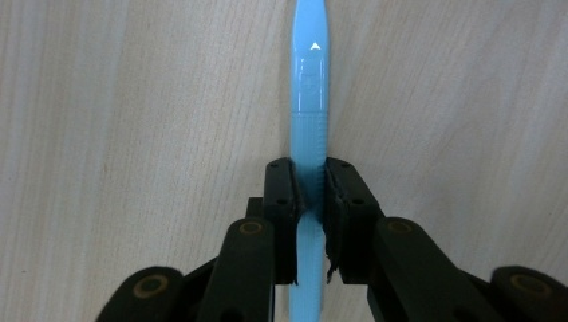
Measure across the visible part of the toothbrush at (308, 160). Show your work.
Real span ≈ 1.0 cm
Edge pixels: (292, 160), (324, 161)
Apparent span = √((324 − 292)² + (161 − 160)²) = 32 px
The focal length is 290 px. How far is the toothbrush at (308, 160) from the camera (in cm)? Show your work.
Distance from the camera = focal length × real span / apparent span = 290 × 1.0 / 32 = 9.1 cm
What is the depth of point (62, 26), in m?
0.102
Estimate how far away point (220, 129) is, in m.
0.109
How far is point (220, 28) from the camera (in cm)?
10.1
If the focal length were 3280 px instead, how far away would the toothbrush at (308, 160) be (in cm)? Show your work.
Distance from the camera = focal length × real span / apparent span = 3280 × 1.0 / 32 = 102.5 cm
